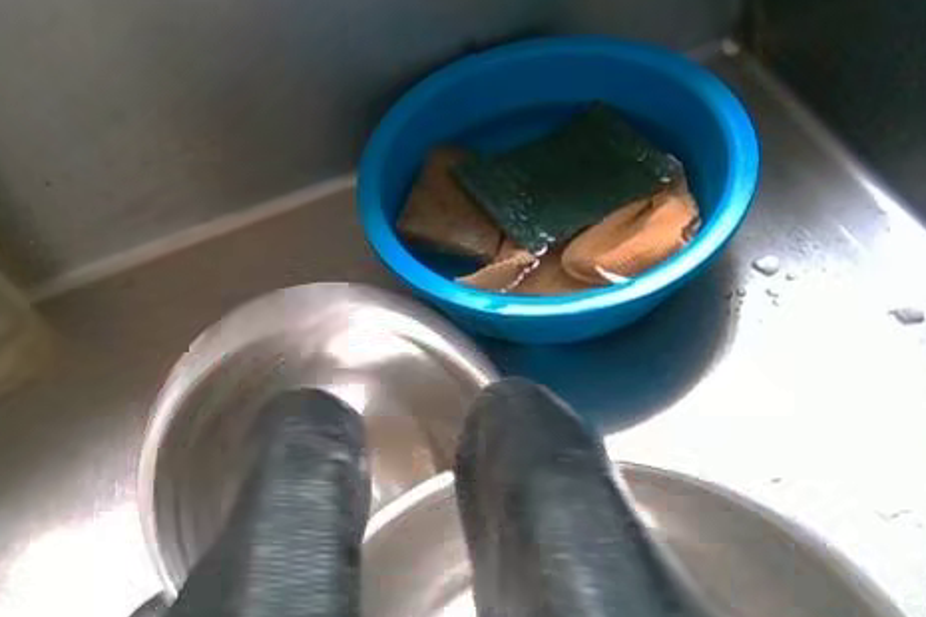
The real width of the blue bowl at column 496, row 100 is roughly 15.5 cm.
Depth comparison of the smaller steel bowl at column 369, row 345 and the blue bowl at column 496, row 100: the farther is the blue bowl.
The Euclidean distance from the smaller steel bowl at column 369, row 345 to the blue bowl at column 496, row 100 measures 14.7 cm.
